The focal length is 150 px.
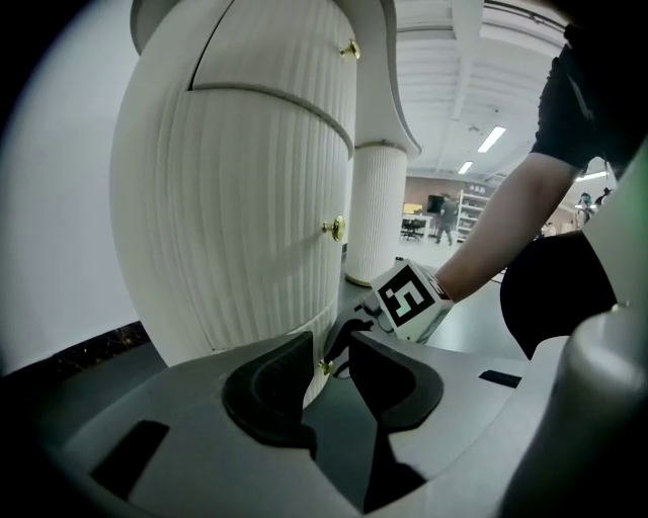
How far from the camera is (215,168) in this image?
8.5cm

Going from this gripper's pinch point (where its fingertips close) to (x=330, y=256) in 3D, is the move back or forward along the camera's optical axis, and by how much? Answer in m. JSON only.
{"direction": "forward", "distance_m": 0.084}

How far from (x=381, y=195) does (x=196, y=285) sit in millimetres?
766

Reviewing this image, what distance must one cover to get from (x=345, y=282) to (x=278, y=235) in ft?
2.585

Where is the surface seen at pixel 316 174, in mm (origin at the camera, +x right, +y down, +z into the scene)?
(-10, -83, 139)

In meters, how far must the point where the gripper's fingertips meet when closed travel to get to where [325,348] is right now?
0.160

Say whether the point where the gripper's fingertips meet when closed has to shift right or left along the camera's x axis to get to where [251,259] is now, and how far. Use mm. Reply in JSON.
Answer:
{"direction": "left", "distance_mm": 70}

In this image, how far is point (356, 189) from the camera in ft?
2.419

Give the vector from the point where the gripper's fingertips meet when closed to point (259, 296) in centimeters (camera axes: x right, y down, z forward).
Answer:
(-6.9, -1.8, 2.1)

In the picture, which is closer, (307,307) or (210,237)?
(210,237)

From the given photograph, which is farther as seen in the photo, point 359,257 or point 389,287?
point 359,257

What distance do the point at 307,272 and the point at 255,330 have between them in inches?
3.14

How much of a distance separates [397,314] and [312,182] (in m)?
0.164

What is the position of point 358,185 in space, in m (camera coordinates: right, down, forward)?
(0.163, -0.371, 0.725)

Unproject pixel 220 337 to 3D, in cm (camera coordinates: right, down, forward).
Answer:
(-10.3, 7.7, 12.1)

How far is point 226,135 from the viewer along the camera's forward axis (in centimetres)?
8.0

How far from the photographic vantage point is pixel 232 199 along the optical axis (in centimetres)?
9.7

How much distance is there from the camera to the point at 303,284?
164mm

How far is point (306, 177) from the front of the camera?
0.131 m

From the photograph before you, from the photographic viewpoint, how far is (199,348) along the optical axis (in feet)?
0.390

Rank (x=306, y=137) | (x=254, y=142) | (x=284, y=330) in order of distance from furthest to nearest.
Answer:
1. (x=284, y=330)
2. (x=306, y=137)
3. (x=254, y=142)

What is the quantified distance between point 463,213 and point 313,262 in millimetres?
5926

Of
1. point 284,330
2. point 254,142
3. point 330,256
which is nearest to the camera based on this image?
point 254,142

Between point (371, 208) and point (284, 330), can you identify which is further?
point (371, 208)

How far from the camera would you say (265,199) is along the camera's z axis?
11.1 centimetres

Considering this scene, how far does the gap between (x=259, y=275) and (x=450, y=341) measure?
0.670 meters

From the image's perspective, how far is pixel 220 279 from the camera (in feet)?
0.357
